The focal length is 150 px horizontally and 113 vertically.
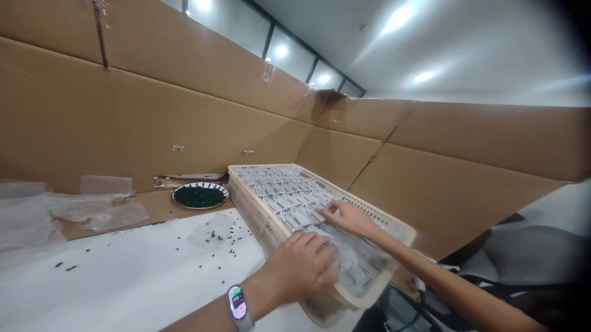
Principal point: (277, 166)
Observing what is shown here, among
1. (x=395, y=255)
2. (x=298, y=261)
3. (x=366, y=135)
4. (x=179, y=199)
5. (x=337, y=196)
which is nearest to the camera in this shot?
(x=298, y=261)

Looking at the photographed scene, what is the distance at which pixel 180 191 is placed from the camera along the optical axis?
526 millimetres

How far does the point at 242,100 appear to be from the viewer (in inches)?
19.10

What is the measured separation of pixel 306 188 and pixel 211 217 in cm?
37.8

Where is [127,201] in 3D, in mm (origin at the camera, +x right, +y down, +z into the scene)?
(-465, 145, 454)

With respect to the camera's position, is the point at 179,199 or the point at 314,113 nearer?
the point at 179,199

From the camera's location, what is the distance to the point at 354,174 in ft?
2.12

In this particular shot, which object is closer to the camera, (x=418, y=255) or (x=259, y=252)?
(x=418, y=255)

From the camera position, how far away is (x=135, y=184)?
18.90 inches

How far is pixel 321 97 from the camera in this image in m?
0.68

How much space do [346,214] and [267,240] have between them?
0.24m

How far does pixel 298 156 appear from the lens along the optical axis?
850 millimetres

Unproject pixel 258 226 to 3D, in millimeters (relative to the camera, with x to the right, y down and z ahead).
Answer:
(-60, 252, 460)

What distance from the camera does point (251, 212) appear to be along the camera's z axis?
475mm

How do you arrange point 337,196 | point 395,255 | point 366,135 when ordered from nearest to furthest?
point 395,255 → point 366,135 → point 337,196

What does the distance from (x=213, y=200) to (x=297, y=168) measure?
0.49 metres

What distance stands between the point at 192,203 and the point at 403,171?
0.76 meters

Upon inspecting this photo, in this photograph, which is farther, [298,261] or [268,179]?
[268,179]

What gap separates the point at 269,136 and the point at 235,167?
0.791 ft

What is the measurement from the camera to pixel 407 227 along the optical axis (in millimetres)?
494

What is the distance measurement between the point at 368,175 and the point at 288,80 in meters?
0.58

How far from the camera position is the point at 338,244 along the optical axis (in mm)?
338

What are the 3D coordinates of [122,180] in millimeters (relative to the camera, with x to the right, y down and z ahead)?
(-462, 56, 437)
